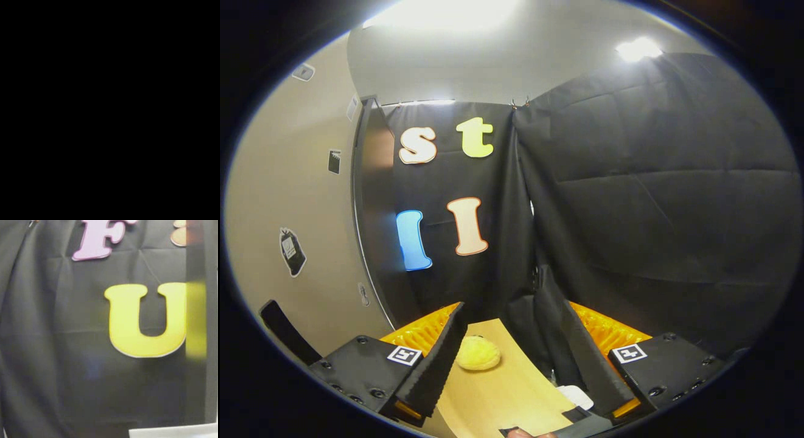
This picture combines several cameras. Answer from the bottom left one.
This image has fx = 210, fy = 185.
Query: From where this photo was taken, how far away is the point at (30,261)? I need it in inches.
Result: about 38.6in
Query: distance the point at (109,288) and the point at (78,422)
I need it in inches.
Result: about 24.8in
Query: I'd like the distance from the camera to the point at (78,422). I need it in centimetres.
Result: about 77.6cm
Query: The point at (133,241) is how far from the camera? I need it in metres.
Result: about 0.909m
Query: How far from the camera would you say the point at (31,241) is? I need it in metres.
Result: about 1.023m
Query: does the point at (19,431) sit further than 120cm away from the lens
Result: no
